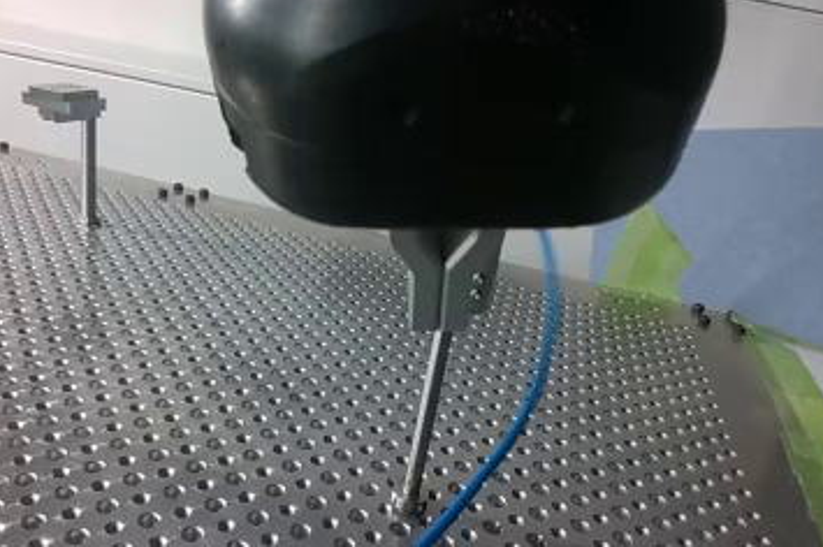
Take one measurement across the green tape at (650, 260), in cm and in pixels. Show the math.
Real size ≈ 6.8 cm
Edge pixels: (619, 243), (688, 263)
Size in the image = √((688 - 619)² + (263 - 243)²) = 72 px
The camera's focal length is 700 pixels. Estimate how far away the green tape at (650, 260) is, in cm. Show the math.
Depth = focal length · real size / size in the image = 700 · 6.8 / 72 = 66.1 cm
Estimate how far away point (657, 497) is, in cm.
37.0
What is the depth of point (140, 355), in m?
0.422
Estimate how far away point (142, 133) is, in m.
1.250
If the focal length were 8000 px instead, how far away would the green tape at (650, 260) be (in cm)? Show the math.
Depth = focal length · real size / size in the image = 8000 · 6.8 / 72 = 755.6 cm
